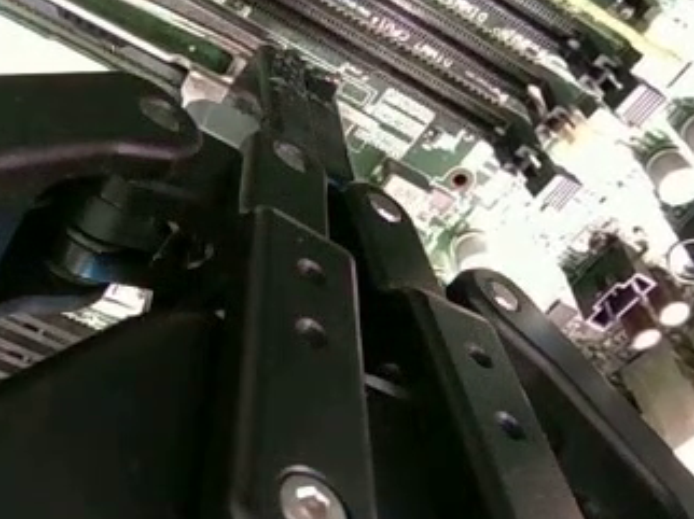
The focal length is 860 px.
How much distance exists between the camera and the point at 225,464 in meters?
0.07

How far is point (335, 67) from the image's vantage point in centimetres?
16.6

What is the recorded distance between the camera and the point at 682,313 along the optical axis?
19.3cm

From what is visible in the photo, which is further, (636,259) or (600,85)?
(636,259)

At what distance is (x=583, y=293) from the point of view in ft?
0.65

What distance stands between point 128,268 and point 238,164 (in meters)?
0.02

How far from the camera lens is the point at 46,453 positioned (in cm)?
6.7

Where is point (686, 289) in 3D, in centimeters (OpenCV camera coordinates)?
(7.4, 0.7, 20.2)

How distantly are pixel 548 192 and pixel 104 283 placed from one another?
0.09 metres

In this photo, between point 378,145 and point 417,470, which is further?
point 378,145

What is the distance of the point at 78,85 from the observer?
0.361ft

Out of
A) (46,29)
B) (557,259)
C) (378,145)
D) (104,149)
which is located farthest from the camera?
(557,259)

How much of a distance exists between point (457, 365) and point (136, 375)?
0.04 meters

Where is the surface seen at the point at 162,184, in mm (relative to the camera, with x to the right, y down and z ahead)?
(-25, -10, 115)

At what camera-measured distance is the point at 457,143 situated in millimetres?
179

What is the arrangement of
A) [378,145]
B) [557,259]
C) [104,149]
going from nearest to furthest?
1. [104,149]
2. [378,145]
3. [557,259]

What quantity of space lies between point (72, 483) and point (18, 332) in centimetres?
14.6

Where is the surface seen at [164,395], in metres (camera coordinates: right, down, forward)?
(-0.017, 0.013, 0.081)

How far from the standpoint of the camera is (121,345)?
0.272 ft

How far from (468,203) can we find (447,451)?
0.333ft

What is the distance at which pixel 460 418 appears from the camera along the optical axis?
93 mm

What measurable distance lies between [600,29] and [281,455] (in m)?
0.11

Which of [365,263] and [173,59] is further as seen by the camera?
[173,59]
